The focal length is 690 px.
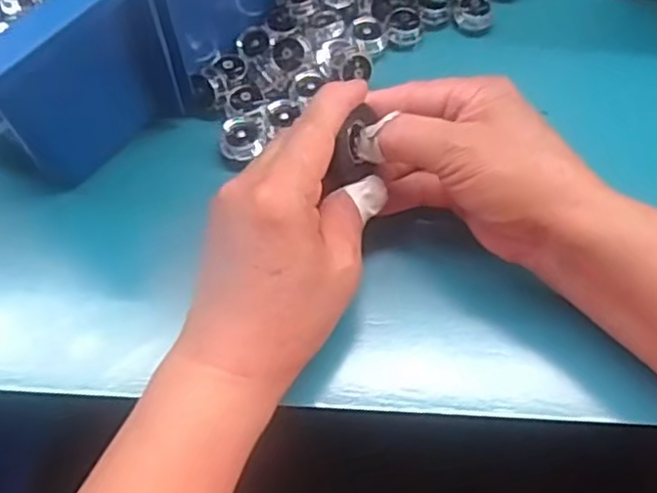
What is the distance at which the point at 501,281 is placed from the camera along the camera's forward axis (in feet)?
1.168

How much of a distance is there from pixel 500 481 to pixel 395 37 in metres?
0.340

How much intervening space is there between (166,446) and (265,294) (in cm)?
6.9

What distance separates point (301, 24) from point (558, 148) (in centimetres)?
19.8

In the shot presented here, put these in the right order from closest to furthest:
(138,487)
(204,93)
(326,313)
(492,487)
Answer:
1. (138,487)
2. (326,313)
3. (204,93)
4. (492,487)

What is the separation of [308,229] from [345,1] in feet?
0.663

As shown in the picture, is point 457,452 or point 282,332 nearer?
point 282,332

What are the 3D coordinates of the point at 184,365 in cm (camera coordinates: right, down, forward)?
(-5.8, 4.8, 28.5)

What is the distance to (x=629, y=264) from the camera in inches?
10.99

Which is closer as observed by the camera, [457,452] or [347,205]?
[347,205]

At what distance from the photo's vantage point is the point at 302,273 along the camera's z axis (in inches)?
11.19

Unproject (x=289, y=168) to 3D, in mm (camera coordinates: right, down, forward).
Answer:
(-15, -32, 283)

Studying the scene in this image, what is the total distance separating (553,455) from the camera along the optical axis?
52.3cm

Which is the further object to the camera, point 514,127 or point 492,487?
point 492,487

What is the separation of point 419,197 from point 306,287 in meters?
0.099

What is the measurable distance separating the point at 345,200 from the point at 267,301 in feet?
0.228

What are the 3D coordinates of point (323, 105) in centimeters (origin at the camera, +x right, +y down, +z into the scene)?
(-0.2, -6.3, 30.6)

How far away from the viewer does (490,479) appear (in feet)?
1.727

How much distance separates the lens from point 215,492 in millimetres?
281

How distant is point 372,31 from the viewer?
1.379ft

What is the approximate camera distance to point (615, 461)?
20.24 inches

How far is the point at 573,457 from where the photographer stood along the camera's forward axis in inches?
20.51

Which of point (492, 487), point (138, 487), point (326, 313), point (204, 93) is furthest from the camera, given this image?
point (492, 487)
